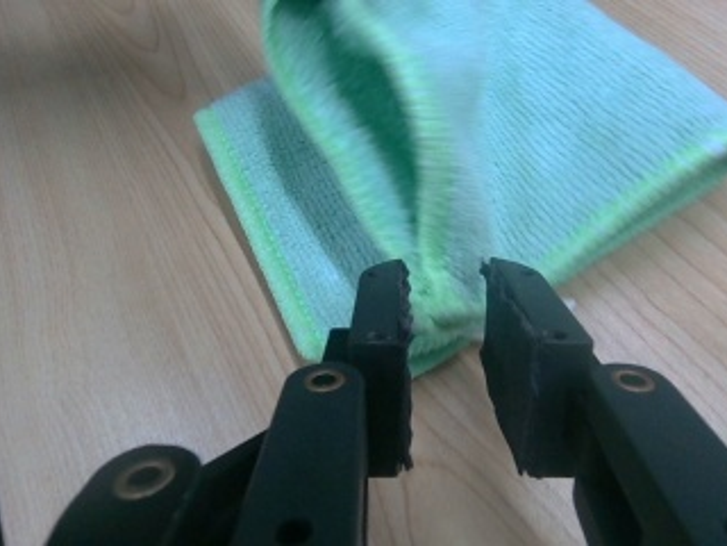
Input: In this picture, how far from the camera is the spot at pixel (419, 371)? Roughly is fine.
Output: 13 cm
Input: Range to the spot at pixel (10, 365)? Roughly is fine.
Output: 16 cm
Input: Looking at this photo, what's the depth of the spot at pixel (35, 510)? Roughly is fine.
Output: 14 cm
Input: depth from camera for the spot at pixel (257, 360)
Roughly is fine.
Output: 14 cm
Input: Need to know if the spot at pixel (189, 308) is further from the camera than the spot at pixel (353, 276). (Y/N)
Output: Y
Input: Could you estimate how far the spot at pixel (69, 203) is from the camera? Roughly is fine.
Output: 19 cm
